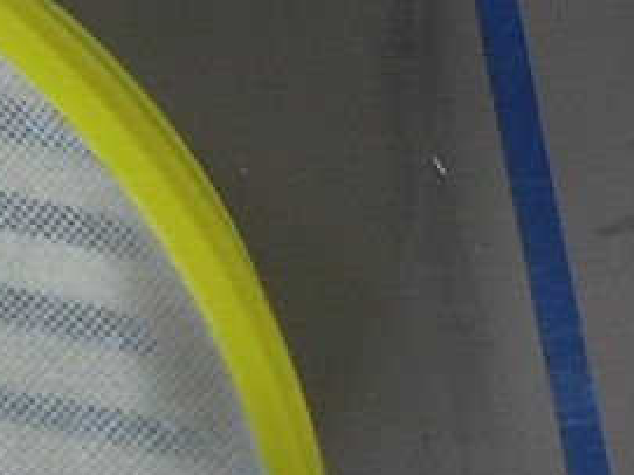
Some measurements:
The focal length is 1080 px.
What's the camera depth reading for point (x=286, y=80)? 25.0 cm
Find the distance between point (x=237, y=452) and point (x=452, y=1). 13.4 cm
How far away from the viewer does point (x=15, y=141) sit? 15.3 cm
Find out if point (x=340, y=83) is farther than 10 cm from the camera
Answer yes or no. yes
